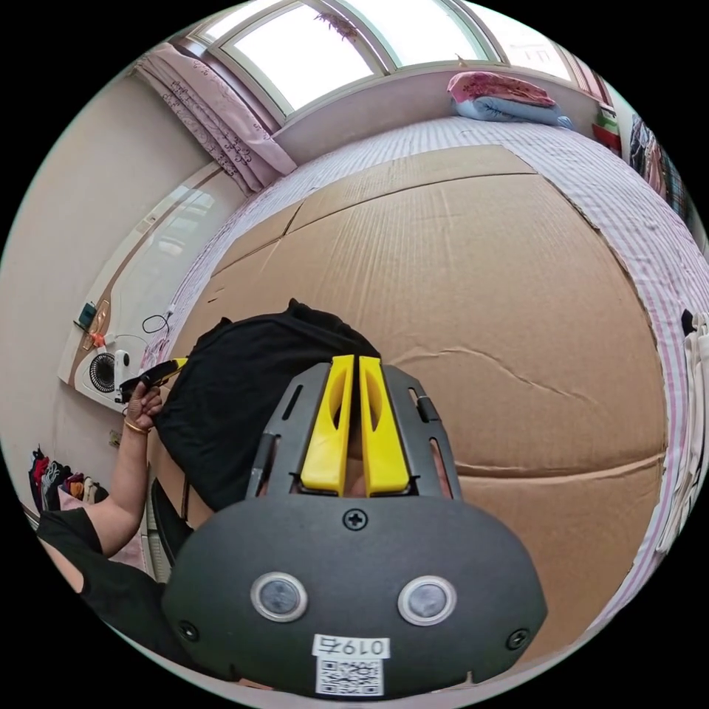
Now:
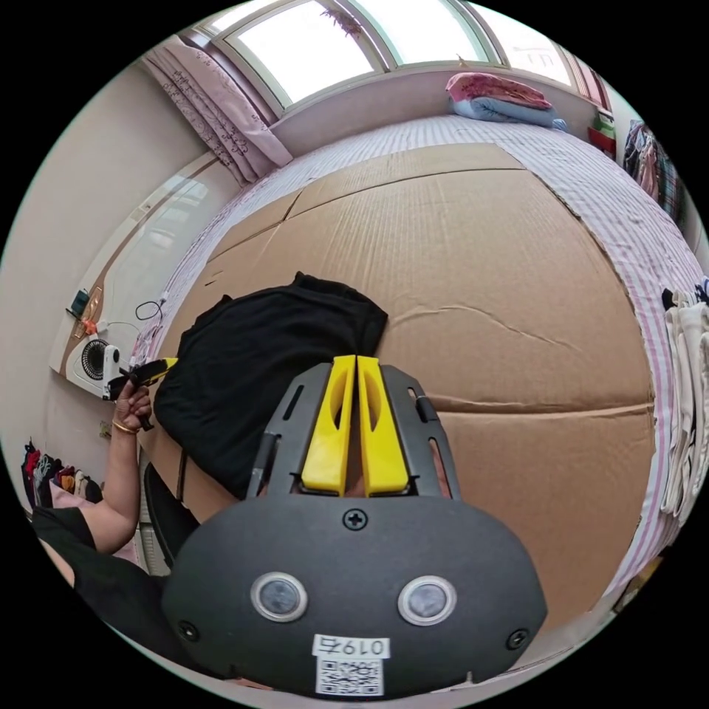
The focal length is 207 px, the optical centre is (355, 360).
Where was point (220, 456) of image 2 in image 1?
[218, 490]
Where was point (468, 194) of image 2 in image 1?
[476, 205]
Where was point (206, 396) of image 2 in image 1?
[205, 425]
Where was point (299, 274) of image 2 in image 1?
[293, 301]
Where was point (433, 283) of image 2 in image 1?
[435, 318]
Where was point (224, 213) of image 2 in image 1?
[230, 224]
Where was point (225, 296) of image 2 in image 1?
[224, 319]
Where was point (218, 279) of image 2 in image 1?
[219, 297]
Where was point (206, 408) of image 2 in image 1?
[205, 438]
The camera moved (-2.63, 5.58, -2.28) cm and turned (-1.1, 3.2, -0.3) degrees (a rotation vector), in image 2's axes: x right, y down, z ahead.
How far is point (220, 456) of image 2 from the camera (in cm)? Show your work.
Same point in image 1: (218, 490)
Lens distortion: too large to triangulate
Depth by eye ≈ 27.4 cm
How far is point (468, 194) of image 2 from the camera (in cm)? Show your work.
Same point in image 1: (476, 205)
Lens distortion: too large to triangulate
Depth by eye ≈ 34.1 cm
